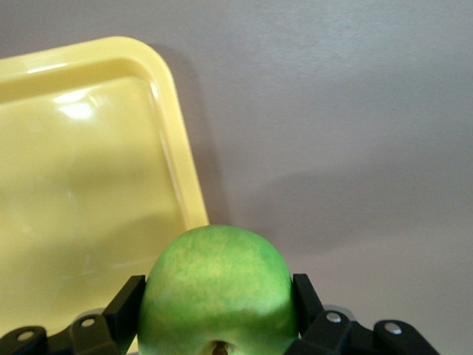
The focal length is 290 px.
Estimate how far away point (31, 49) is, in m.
0.22
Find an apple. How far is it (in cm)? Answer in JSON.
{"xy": [217, 289], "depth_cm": 11.4}
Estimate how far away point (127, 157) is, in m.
0.24
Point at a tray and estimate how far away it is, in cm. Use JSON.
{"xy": [88, 170], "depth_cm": 24.4}
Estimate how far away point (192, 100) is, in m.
0.24
